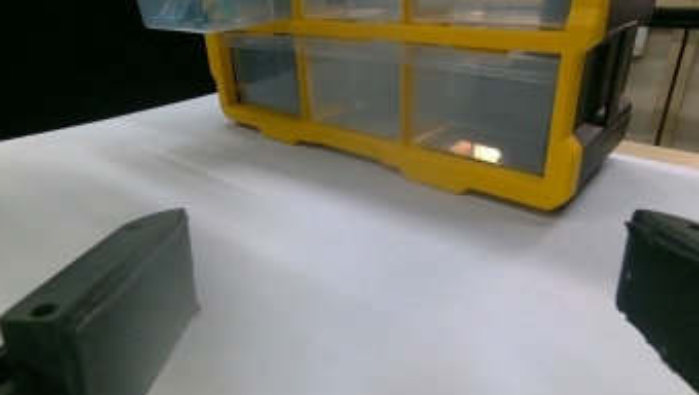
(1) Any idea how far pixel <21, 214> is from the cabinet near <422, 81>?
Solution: 0.321 m
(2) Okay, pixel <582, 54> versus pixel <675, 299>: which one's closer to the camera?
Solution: Pixel <675, 299>
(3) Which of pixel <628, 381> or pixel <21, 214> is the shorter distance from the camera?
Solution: Pixel <628, 381>
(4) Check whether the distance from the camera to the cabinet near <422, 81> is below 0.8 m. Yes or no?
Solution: Yes
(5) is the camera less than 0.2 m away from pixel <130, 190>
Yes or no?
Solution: No
